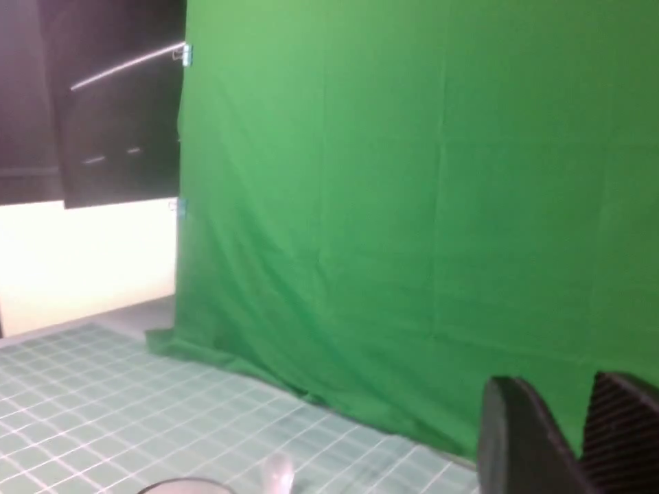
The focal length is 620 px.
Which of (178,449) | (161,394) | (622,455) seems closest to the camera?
(622,455)

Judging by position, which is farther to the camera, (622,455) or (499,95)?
(499,95)

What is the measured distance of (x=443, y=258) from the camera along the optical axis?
2.669 feet

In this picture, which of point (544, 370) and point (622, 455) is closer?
point (622, 455)

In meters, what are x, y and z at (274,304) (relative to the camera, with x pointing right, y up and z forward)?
(-0.089, -0.095, 1.016)

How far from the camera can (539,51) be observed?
2.324ft

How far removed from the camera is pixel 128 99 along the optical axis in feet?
4.344

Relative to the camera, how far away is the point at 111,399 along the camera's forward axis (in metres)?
0.945

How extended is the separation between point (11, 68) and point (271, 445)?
0.995 m

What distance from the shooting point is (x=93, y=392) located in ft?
3.174

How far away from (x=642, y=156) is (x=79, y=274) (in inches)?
46.51

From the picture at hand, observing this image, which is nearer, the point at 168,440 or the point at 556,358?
the point at 556,358

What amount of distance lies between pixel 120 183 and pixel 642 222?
1.074 meters

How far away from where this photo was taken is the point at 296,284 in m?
0.984

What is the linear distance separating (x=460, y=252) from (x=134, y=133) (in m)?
0.826

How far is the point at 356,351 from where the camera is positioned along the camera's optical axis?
3.013 feet

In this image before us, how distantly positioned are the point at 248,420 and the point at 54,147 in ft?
2.839

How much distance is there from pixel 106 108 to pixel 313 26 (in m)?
0.646

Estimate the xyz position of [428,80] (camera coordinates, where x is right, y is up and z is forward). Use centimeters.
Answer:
(12.7, 21.3, 80.0)

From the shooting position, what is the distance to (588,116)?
683 mm

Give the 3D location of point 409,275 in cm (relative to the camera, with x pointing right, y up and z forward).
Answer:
(10.9, -3.9, 84.9)

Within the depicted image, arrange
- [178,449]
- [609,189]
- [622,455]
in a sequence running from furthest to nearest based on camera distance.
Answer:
[178,449], [609,189], [622,455]

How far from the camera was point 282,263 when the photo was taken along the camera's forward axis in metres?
0.998
